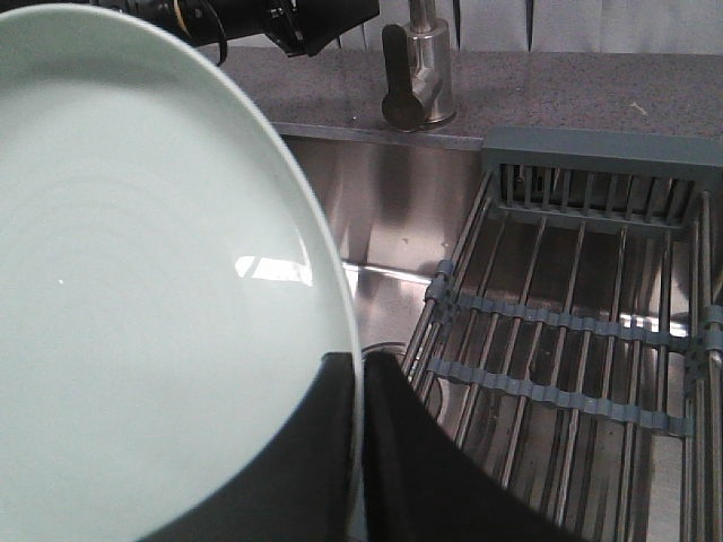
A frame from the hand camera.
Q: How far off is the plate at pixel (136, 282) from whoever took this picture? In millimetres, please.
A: Roughly 166 millimetres.
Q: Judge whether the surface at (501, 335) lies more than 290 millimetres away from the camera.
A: Yes.
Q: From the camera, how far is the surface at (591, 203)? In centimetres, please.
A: Roughly 51 centimetres.
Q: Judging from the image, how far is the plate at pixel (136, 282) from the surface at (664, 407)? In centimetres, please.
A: Roughly 36 centimetres.
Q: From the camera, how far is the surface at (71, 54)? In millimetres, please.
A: Roughly 151 millimetres.
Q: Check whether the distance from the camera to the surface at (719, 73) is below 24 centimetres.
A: No.
